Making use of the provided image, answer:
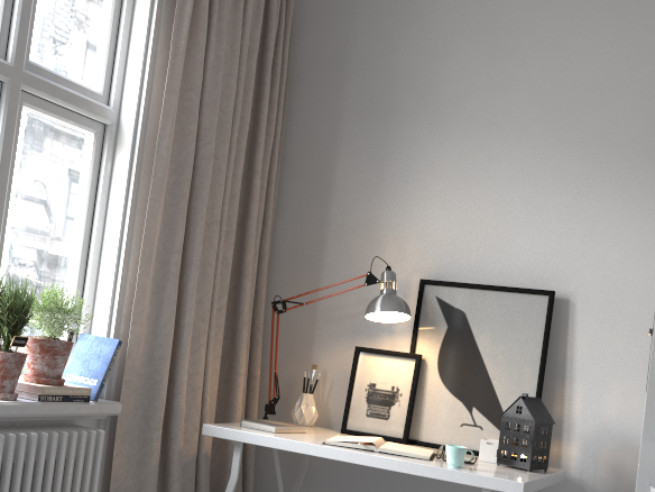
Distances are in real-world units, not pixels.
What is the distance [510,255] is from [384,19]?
1.09 metres

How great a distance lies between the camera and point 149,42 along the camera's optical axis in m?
3.41

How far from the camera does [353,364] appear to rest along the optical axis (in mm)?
3794

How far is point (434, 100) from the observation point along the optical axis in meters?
3.93

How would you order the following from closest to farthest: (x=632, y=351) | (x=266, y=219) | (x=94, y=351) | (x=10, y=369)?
(x=10, y=369) → (x=94, y=351) → (x=632, y=351) → (x=266, y=219)

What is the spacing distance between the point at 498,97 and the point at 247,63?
96 cm

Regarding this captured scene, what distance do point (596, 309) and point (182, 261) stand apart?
1460 millimetres

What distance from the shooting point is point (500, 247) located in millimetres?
3744

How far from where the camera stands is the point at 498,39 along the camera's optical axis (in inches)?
152

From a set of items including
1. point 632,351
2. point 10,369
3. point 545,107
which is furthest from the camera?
point 545,107

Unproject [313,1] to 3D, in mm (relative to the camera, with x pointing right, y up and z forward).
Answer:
(-62, 1011, 4200)

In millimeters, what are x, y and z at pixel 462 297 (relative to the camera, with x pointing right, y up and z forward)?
(494, -190, 3725)

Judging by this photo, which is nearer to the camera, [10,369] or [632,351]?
[10,369]

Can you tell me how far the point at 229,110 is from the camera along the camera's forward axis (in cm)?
368

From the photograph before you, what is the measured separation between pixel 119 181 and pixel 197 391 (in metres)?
0.82

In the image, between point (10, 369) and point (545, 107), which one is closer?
point (10, 369)

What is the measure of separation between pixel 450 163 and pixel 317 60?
0.74 metres

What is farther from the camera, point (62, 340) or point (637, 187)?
point (637, 187)

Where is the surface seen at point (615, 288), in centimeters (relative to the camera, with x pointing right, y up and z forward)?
(99, -15, 357)

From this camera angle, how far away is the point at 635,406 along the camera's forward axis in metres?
3.48

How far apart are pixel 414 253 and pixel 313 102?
0.77 metres

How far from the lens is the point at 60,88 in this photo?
311 centimetres

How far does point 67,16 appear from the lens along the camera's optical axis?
126 inches
